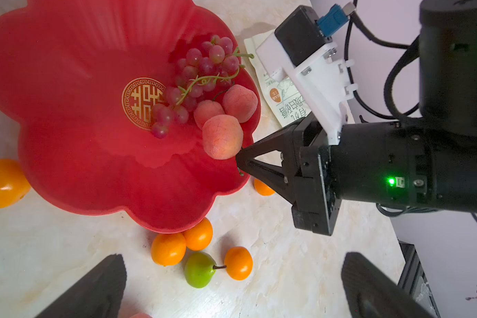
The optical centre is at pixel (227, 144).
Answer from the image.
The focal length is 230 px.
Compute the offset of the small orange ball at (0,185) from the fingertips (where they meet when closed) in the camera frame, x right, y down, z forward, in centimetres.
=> -15.7, -2.0, 6.3
